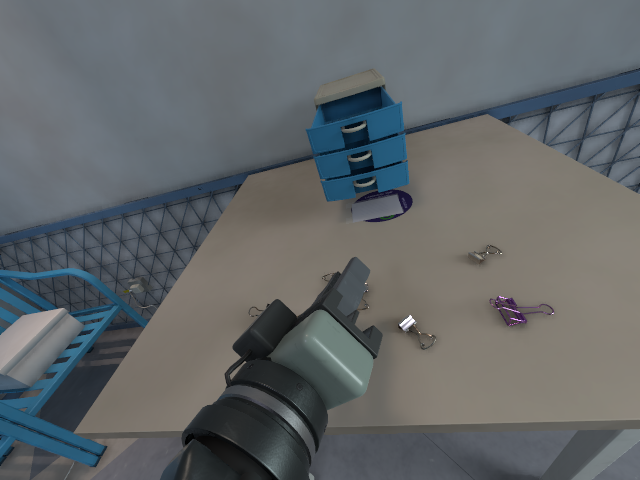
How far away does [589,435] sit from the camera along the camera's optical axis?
450 millimetres

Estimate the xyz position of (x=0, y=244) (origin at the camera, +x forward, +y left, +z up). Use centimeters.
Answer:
(130.6, 158.1, -2.2)

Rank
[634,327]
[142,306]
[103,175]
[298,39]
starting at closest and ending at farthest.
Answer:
[634,327] < [298,39] < [103,175] < [142,306]

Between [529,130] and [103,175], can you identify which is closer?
[529,130]

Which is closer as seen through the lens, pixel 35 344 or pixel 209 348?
pixel 209 348

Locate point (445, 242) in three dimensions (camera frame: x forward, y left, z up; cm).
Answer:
(42.0, -20.0, -0.4)

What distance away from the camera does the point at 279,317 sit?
184 millimetres

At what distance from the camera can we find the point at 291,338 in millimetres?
151

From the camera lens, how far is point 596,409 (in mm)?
220

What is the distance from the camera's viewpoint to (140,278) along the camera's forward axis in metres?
1.373

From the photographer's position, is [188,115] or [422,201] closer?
[422,201]

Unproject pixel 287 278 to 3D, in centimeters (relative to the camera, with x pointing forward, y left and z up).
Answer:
(45.8, 5.6, -6.7)

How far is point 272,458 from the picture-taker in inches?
4.47

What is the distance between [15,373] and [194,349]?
1.153 meters

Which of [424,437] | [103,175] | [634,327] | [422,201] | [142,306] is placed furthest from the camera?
[142,306]

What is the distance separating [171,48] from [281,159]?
1.431ft

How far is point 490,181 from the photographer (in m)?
0.517

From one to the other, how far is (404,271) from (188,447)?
0.341 meters

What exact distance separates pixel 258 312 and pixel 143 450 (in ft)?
3.699

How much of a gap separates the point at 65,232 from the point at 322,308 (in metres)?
1.572

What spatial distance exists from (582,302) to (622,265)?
0.263ft

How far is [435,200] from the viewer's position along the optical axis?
0.518 metres

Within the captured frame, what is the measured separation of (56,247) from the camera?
1292 mm
